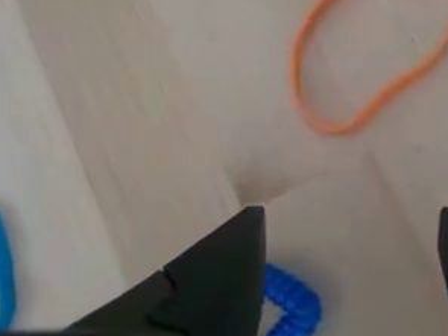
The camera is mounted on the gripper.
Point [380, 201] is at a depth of fifteen centimetres.
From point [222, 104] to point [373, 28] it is six centimetres.
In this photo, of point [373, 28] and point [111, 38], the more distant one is point [111, 38].
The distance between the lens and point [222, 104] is seventeen centimetres.
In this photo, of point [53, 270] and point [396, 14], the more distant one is point [53, 270].
